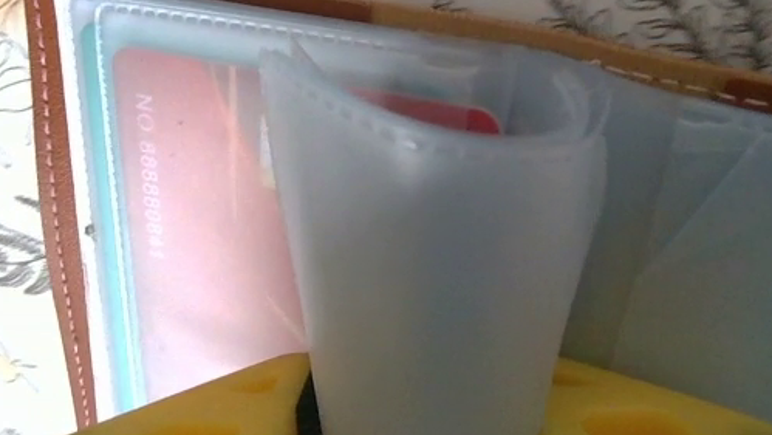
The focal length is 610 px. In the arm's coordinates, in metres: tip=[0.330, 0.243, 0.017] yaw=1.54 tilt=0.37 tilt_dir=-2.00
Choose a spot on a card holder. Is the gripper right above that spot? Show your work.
Card holder: at (741, 248)
Spot straight below the gripper: (411, 378)
Gap right in the picture ≈ 0.043 m
Gap up in the picture ≈ 0.026 m
Picture right, in the arm's axes = (cos(yaw), sin(yaw)) = (cos(1.54), sin(1.54)) = (0.031, 1.000)
Picture up, in the arm's axes = (-sin(yaw), cos(yaw)) = (-1.000, 0.031)
Move = gap right × picture right + gap up × picture up = 0.043 × (0.031, 1.000) + 0.026 × (-1.000, 0.031) = (-0.025, 0.044) m
New position = tip + move = (0.330, 0.243) + (-0.025, 0.044) = (0.305, 0.287) m
Length of the move = √((-0.025)² + 0.044²) = 0.051 m
Lined up (within 0.02 m)? 0.051 ≥ 0.02, so no
